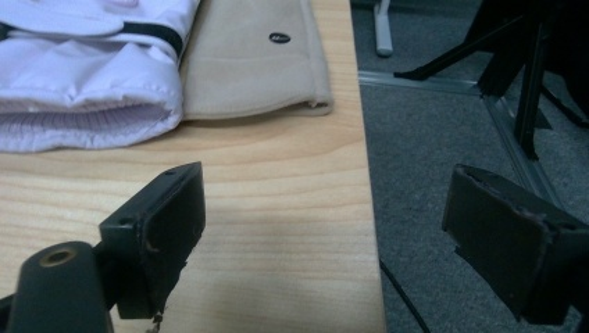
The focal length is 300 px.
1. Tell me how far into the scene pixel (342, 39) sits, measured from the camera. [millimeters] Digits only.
232
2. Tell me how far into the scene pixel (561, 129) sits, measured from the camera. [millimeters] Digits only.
1081
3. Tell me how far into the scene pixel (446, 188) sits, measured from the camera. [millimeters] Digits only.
912
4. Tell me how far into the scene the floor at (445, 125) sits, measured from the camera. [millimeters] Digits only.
1089
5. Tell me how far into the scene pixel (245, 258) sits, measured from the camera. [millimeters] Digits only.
118
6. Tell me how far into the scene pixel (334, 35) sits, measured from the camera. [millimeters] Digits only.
236
